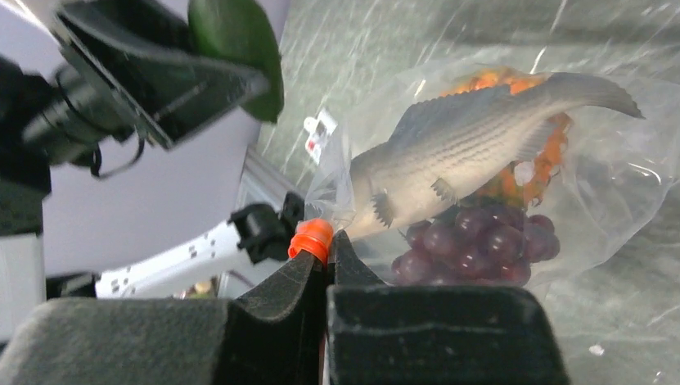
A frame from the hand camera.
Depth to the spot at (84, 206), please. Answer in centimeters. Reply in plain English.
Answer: Seen from the camera, the spot at (84, 206) lies at a depth of 64.0 cm.
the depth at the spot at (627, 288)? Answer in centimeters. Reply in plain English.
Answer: The distance from the camera to the spot at (627, 288) is 31.0 cm.
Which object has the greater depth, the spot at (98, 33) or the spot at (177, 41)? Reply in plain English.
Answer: Looking at the spot at (98, 33) and the spot at (177, 41), the one further back is the spot at (177, 41).
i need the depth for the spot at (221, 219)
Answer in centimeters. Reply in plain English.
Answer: The spot at (221, 219) appears at a camera distance of 85.8 cm.
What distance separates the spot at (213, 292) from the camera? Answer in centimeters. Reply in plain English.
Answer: In camera coordinates, the spot at (213, 292) has a depth of 93.4 cm.
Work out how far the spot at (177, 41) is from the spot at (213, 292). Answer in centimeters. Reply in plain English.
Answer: Taking depth into account, the spot at (177, 41) and the spot at (213, 292) are 80.2 cm apart.
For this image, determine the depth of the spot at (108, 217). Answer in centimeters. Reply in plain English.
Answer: The estimated depth of the spot at (108, 217) from the camera is 67.9 cm.
